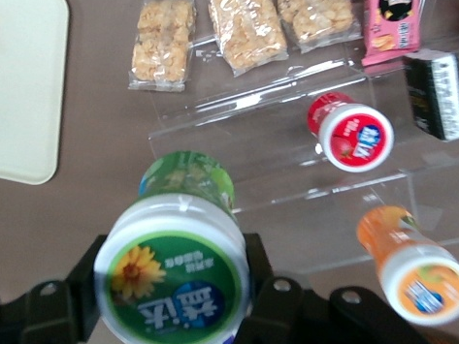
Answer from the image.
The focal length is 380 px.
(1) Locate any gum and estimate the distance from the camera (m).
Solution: (175, 274), 0.124 metres
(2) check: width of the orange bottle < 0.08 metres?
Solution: yep
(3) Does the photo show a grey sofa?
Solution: nope
